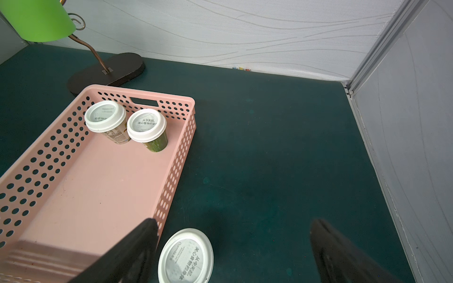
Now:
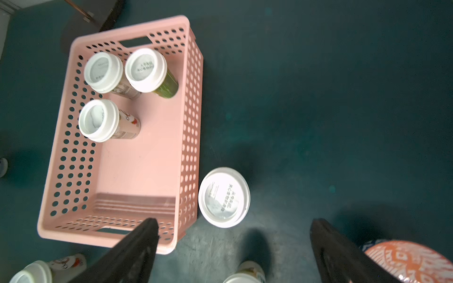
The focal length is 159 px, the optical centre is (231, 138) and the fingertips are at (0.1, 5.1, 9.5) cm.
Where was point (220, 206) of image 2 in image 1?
[179, 273]
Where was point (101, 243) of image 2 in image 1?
out of view
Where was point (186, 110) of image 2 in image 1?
[172, 166]
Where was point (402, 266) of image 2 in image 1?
out of view
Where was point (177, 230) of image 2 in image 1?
out of view
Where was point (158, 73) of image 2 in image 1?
[156, 130]
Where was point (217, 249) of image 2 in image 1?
out of view
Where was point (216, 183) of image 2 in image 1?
[182, 244]
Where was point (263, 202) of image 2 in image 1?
[222, 279]
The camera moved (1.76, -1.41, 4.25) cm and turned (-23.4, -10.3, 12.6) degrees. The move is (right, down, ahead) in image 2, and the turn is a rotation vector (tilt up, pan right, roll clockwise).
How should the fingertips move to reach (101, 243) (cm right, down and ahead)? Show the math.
Same point in image 1: out of view, so can't triangulate
Depth by eye: about 23.3 cm
Right of the camera: about -19.2 cm
Down from the camera: about 14.4 cm
From the fingertips = (right, down, depth) - fingertips = (-19.2, 14.4, 23.3) - (0.1, 5.1, 9.5) = (-19.3, 9.3, 13.8) cm
Is that point where the fingertips would close? no
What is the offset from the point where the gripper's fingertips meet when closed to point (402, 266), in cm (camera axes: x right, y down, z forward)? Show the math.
Same point in image 1: out of view, so can't triangulate
Depth by eye: about 18.0 cm
Right of the camera: about 19.4 cm
Down from the camera: about 13.6 cm
From the fingertips = (right, down, depth) - fingertips = (19.4, 13.6, 18.0) - (0.1, 5.1, 9.5) = (19.3, 8.5, 8.5) cm
Is that point where the fingertips would close? no
